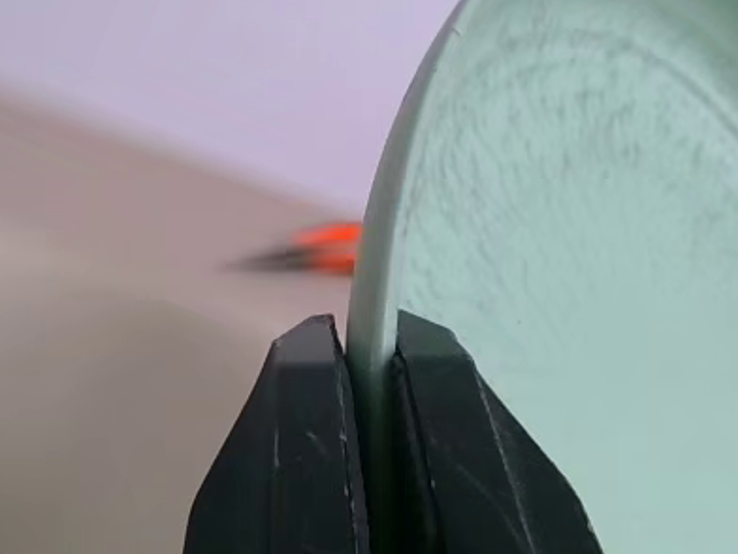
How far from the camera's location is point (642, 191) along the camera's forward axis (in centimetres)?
16.6

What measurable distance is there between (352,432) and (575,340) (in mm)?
84

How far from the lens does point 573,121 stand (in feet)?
0.50

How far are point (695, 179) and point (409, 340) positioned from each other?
0.12 m

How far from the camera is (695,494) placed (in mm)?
161

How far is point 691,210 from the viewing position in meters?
0.18

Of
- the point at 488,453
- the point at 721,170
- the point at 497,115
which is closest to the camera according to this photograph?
the point at 488,453

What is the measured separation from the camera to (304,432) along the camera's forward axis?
0.07m

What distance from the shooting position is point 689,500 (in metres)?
0.16

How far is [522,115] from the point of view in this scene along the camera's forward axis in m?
0.14

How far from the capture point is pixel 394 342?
0.09 metres

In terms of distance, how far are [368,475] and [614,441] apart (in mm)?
83

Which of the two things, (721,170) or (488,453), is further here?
(721,170)

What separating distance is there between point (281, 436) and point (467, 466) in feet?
0.06

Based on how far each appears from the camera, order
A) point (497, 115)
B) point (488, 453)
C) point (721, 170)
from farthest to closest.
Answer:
point (721, 170) > point (497, 115) > point (488, 453)

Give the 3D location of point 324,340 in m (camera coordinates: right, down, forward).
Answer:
(-0.005, 0.007, 0.084)

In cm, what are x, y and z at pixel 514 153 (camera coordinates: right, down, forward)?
(2.7, -2.3, 14.1)

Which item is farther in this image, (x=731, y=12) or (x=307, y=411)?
(x=731, y=12)

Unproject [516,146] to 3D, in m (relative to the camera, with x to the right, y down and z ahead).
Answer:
(0.027, -0.024, 0.142)

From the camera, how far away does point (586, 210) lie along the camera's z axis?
0.501ft

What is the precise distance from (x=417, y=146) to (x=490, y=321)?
0.05 metres

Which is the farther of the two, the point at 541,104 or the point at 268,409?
the point at 541,104
